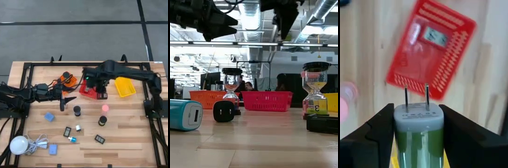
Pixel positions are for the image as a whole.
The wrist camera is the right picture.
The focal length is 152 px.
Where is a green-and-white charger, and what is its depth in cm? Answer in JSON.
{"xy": [419, 128], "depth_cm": 7.7}
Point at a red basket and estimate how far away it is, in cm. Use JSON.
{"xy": [432, 49], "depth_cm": 31.3}
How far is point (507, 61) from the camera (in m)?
0.345
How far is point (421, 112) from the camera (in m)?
0.086
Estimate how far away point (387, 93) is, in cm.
32.5
